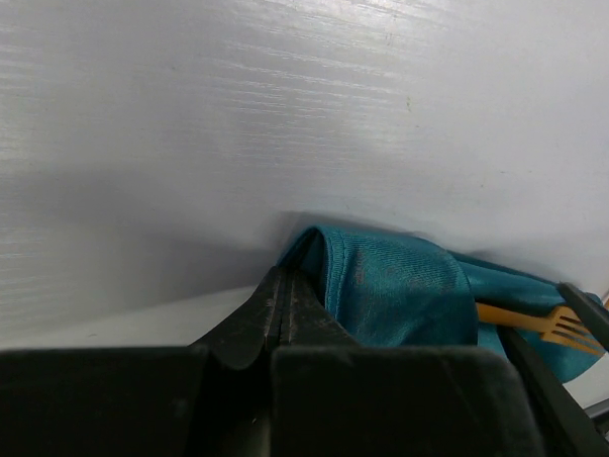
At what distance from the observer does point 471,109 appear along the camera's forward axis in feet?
0.478

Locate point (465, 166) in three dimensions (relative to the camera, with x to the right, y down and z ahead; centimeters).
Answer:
(6.6, -2.5, 16.1)

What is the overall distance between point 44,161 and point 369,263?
105 millimetres

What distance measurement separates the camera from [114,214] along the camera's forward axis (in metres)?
0.112

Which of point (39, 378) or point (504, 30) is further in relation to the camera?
point (504, 30)

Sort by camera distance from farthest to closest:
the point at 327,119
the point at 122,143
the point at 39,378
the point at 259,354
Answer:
the point at 327,119, the point at 122,143, the point at 259,354, the point at 39,378

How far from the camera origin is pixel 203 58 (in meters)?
0.099

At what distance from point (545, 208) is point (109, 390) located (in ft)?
0.734

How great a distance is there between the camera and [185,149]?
0.361 feet

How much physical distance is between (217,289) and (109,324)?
0.037m

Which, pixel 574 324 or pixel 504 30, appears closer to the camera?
pixel 504 30

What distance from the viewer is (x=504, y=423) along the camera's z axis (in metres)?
0.030

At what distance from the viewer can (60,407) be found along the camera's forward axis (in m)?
0.031

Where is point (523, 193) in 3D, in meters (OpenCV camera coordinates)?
(0.105, -0.017, 0.188)

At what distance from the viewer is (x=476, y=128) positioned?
152 millimetres

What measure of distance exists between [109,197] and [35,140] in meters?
0.022

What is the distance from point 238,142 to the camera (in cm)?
11.6

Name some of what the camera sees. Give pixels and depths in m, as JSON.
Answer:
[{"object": "fork", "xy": [543, 326], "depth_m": 0.213}]
